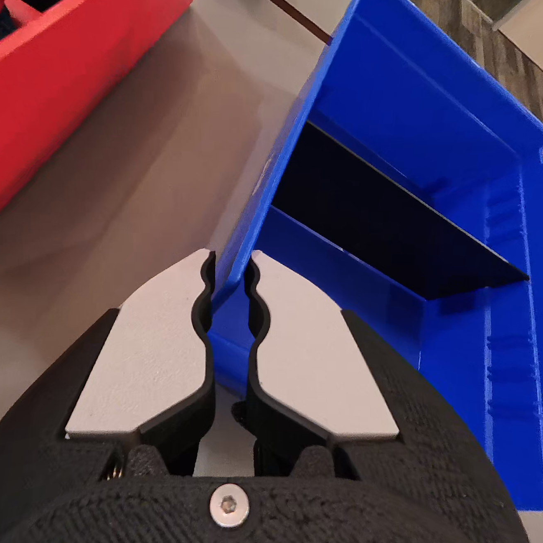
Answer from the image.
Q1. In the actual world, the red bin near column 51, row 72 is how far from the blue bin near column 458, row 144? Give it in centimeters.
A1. The distance is about 32.8 cm.

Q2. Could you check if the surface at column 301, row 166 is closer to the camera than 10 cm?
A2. No

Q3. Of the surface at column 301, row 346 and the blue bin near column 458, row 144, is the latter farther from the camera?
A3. Yes

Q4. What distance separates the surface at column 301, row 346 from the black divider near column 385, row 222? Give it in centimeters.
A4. That's roughly 18.0 cm.

